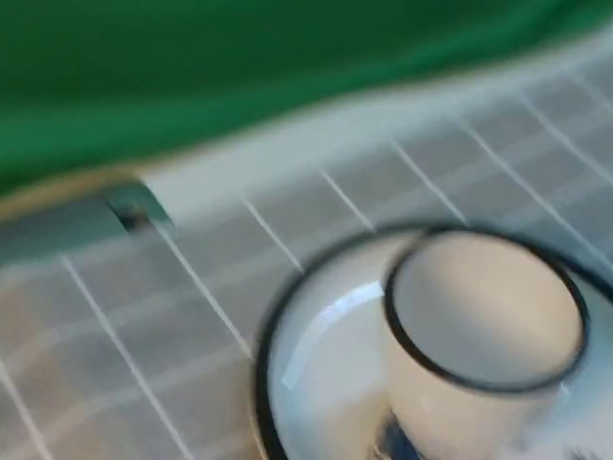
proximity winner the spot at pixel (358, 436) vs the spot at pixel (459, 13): The spot at pixel (358, 436).
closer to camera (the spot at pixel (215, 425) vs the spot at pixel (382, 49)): The spot at pixel (215, 425).
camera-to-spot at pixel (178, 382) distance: 0.374 m.
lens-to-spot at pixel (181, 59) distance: 0.462 m.
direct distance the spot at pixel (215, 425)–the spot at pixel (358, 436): 0.058 m.
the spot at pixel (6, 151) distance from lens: 0.430 m.
